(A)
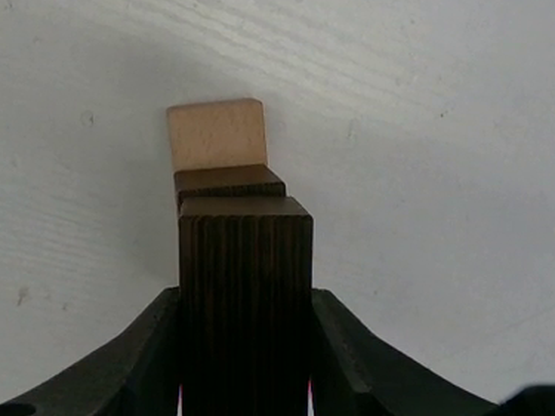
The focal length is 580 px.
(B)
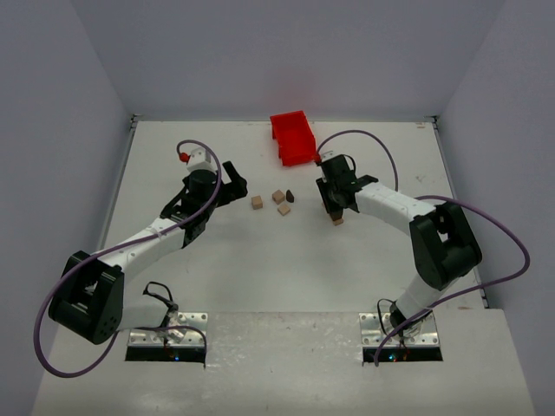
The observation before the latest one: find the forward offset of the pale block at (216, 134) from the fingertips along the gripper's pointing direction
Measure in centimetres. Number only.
5.3
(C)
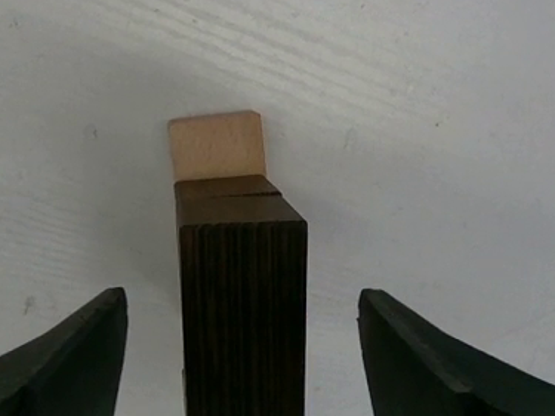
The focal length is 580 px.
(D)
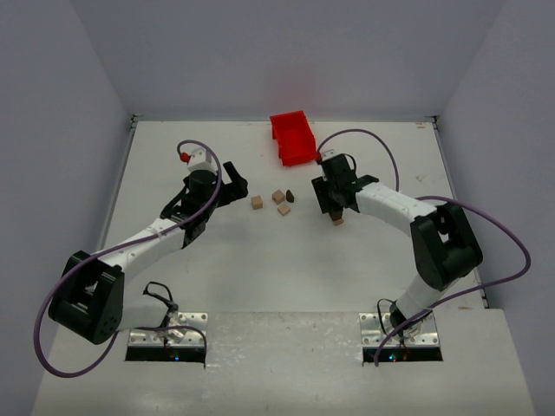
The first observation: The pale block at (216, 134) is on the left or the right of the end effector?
left
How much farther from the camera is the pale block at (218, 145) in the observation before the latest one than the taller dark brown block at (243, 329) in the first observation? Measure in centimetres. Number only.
5.3
